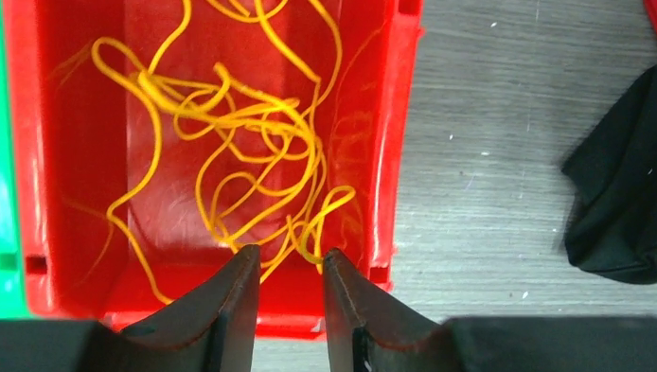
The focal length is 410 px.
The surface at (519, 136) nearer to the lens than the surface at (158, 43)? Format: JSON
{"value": false}
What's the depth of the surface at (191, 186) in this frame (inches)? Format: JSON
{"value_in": 7.8}
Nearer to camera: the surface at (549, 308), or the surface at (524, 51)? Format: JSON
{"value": "surface at (524, 51)"}
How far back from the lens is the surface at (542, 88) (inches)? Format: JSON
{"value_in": 8.8}
